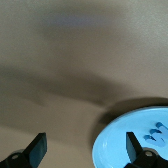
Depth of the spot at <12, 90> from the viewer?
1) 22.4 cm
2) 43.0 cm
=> 1)
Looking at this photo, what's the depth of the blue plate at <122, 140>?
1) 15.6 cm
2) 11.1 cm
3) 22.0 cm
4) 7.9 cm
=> 3)
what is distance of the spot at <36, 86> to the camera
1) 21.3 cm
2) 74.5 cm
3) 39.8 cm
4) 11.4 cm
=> 1)
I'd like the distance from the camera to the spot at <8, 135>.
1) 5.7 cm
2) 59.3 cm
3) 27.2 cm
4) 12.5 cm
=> 3)
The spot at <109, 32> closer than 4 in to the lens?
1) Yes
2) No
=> 2)
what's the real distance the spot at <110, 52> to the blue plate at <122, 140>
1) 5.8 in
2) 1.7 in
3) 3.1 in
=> 1)
